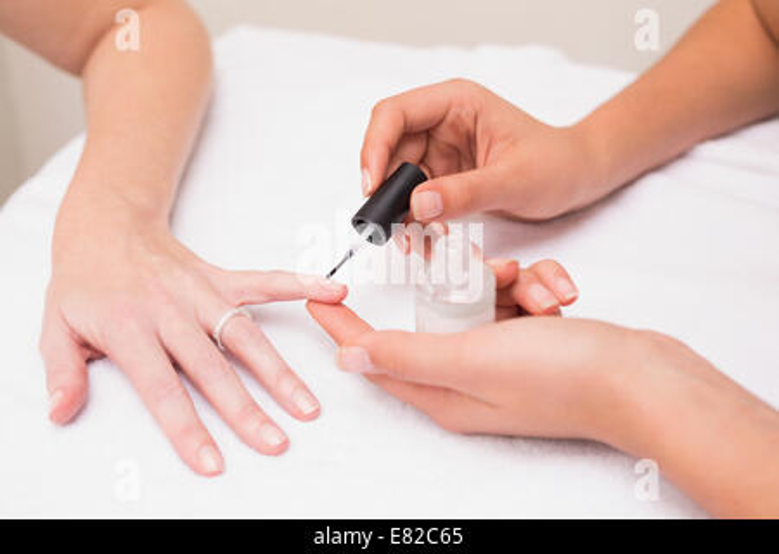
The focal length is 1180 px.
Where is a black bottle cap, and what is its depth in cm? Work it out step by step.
Position in the image: (388, 203)
Edges: (367, 239), (416, 167)
Size in the image = √((416 - 367)² + (239 - 167)²) = 87 px
Actual size ≈ 4.3 cm
Depth = focal length × actual size / size in the image = 1180 × 4.3 / 87 = 58.3 cm
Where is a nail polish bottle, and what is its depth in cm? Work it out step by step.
Position in the image: (454, 288)
Edges: (449, 331), (459, 236)
Size in the image = √((459 - 449)² + (331 - 236)²) = 96 px
Actual size ≈ 4.3 cm
Depth = focal length × actual size / size in the image = 1180 × 4.3 / 96 = 52.9 cm
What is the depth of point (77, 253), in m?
0.61
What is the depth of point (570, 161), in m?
0.64
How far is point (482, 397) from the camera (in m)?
0.52
